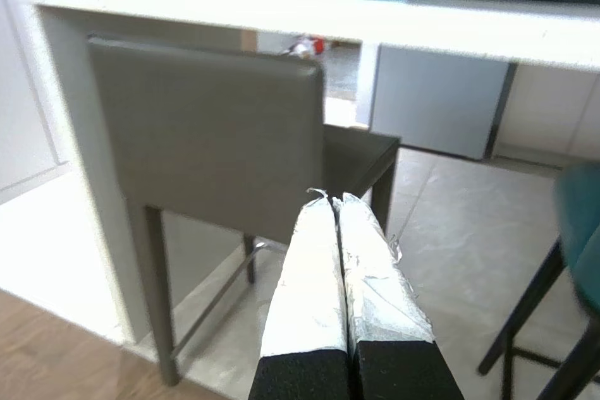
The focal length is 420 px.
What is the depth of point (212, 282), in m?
1.341
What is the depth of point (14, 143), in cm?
168.3
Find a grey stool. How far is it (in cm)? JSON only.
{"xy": [224, 146], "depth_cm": 55.2}
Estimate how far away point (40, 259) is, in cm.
141.0
